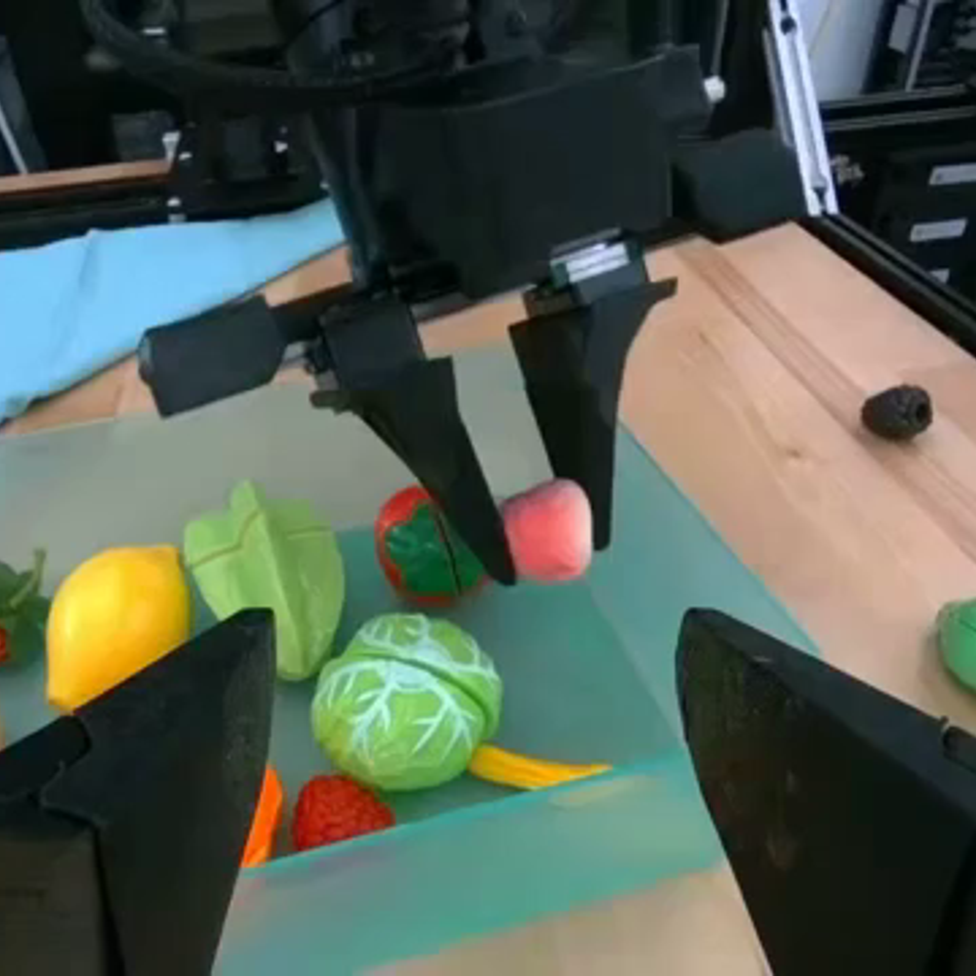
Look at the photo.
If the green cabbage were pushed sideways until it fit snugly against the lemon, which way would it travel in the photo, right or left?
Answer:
left
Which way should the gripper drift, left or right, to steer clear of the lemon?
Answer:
right
